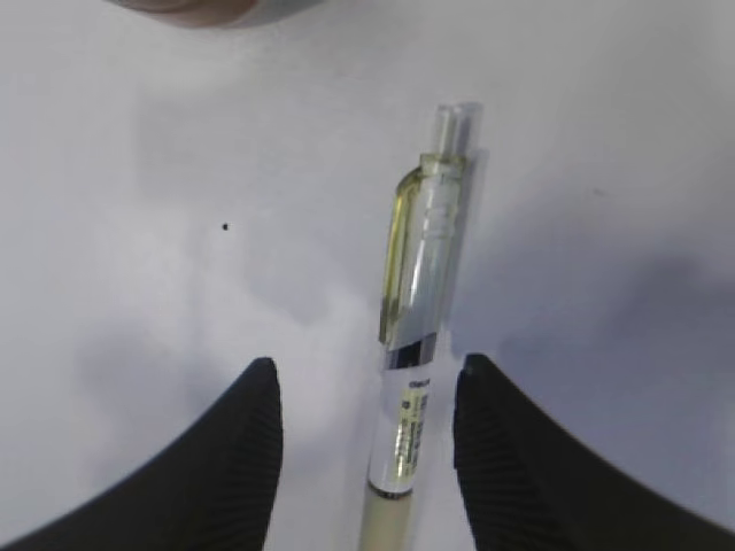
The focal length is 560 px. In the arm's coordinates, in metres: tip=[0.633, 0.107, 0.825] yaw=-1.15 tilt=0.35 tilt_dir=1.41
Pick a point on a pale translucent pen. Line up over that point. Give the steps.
Pale translucent pen: pixel (422, 240)
Spot straight below the gripper: (384, 338)
Gap right in the picture ≈ 0.008 m
Gap up in the picture ≈ 0.025 m
Picture right, in the arm's axes = (cos(yaw), sin(yaw)) = (cos(-1.15), sin(-1.15)) = (0.408, -0.913)
Picture up, in the arm's axes = (-sin(yaw), cos(yaw)) = (0.913, 0.408)
Move = gap right · picture right + gap up · picture up = 0.008 · (0.408, -0.913) + 0.025 · (0.913, 0.408) = (0.026, 0.003) m
New position = tip + move = (0.633, 0.107) + (0.026, 0.003) = (0.659, 0.110) m
Length of the move = √(0.026² + 0.003²) = 0.026 m
Lined up to begin with (within 0.02 m)? 0.026 ≥ 0.02, so no
